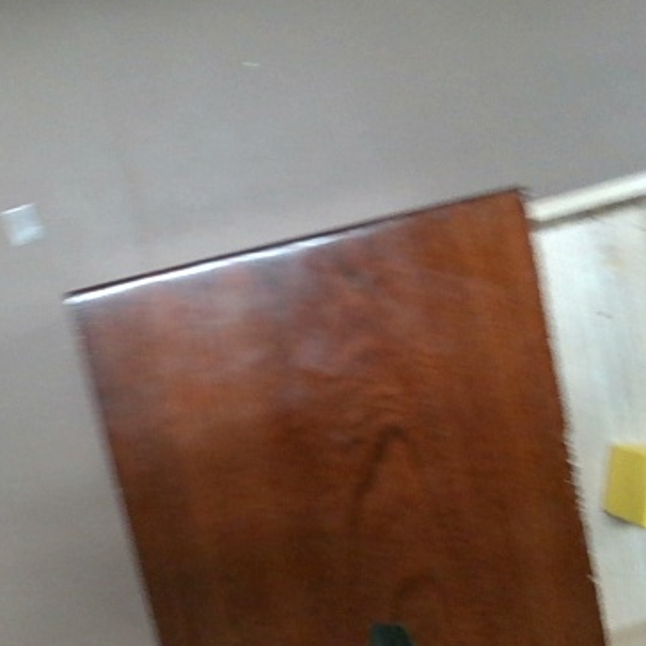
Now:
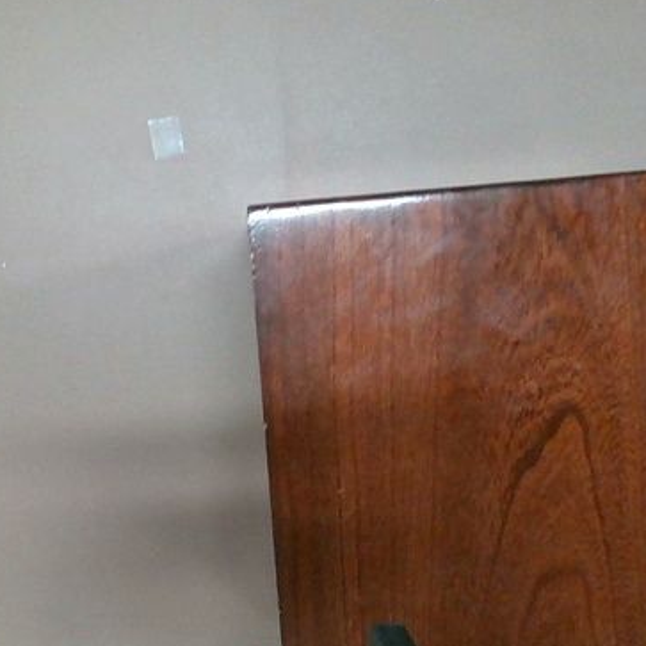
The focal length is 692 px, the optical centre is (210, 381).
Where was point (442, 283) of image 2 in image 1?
[255, 336]
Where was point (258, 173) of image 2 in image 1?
[114, 245]
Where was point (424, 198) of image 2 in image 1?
[225, 262]
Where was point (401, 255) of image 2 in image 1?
[213, 316]
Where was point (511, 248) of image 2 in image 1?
[312, 295]
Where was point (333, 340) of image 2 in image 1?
[167, 403]
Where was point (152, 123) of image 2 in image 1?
[6, 214]
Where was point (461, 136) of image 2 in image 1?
[295, 184]
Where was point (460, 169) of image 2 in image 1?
[299, 215]
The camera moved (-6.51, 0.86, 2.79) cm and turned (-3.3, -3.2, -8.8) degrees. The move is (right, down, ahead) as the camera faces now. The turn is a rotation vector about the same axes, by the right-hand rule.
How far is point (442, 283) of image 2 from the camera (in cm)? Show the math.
Same point in image 1: (255, 336)
Lens distortion: small
With the camera's turn undone = (255, 336) rotated by (3.3, 3.2, 8.8) degrees = (304, 306)
Parallax in x = 304 - 442 = -138 px
Pixels from centre = 304 - 210 = 94 px
Depth = (focal length * move right - pixels from centre * move ahead) / parallax = (692 * (-6.51) - 94 * 2.79) / (-138) = (-4504.92 - 262.26) / (-138) = -4767.18 / (-138) = 34.5 cm
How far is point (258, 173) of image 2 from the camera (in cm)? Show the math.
Same point in image 1: (114, 245)
Lens distortion: small
With the camera's turn undone = (114, 245) rotated by (3.3, 3.2, 8.8) degrees = (177, 194)
Parallax in x = 177 - 258 = -81 px
Pixels from centre = 177 - 210 = -33 px
Depth = (focal length * move right - pixels from centre * move ahead) / parallax = (692 * (-6.51) - (-33) * 2.79) / (-81) = (-4504.92 - (-92.07)) / (-81) = -4412.85 / (-81) = 54.5 cm
